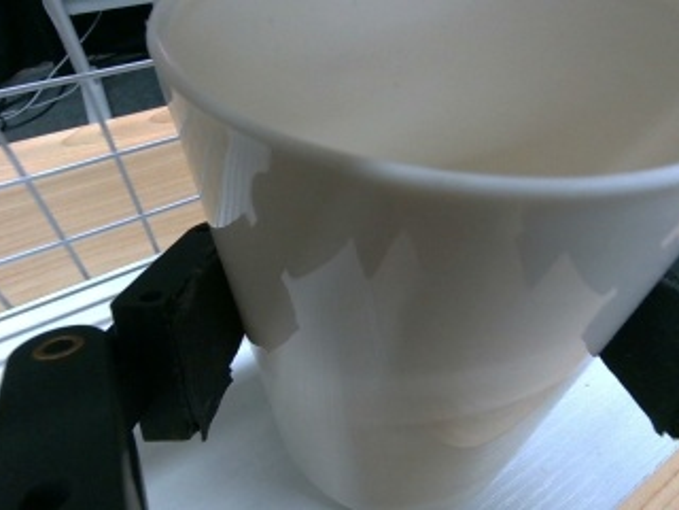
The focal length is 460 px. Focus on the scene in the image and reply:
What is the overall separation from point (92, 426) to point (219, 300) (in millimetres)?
31

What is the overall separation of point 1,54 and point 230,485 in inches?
76.10

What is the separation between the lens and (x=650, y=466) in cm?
12.0

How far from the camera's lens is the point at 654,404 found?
73mm

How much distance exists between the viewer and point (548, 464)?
122mm

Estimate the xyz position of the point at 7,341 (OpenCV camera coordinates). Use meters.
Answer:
(-0.107, 0.028, 0.159)

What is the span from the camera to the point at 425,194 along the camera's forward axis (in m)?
0.03

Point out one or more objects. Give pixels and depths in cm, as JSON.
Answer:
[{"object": "white paper cup", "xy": [442, 213], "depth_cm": 3.4}]

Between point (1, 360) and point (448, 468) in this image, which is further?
point (1, 360)

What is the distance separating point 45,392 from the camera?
5.9cm

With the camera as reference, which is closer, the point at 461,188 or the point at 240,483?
the point at 461,188

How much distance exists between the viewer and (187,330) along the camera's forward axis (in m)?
0.07

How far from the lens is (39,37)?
167.8cm

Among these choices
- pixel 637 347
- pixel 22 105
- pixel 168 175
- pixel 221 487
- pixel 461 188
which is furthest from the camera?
pixel 22 105

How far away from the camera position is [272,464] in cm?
12.6

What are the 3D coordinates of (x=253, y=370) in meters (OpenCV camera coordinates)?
(-0.026, 0.036, 0.146)

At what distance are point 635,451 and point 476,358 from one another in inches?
4.29

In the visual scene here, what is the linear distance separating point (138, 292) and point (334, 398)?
33 mm
